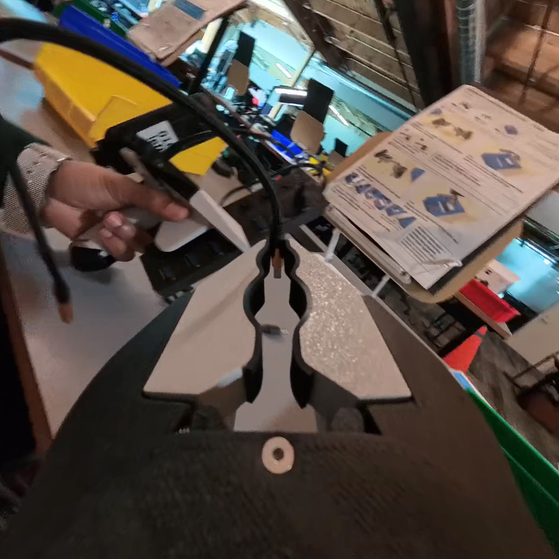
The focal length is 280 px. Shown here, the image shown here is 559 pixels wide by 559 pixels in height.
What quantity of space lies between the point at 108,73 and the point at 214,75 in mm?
4023

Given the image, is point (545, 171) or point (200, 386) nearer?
point (200, 386)

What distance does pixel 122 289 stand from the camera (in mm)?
284

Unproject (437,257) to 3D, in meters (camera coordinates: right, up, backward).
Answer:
(0.276, 0.041, -0.482)

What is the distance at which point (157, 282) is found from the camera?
230 mm

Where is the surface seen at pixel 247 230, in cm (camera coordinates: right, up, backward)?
(-2.9, 4.5, -24.4)

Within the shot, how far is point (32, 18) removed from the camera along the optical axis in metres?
0.746

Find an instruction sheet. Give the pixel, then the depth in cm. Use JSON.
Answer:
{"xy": [448, 178], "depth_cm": 51.7}

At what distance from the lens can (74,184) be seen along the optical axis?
0.728ft

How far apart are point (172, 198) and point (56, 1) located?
3.553 ft

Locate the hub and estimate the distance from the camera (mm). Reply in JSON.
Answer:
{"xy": [192, 260], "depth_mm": 234}

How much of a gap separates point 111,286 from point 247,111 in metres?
3.101

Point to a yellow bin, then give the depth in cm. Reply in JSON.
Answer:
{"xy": [92, 96], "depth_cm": 54.5}

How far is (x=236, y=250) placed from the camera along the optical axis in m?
0.236

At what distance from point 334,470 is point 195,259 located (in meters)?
0.208

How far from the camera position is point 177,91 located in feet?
0.288

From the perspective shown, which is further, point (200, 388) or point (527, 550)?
point (200, 388)

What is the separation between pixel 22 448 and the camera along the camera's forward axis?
212mm

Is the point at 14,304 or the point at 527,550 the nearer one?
the point at 527,550

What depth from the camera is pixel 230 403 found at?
0.072 metres
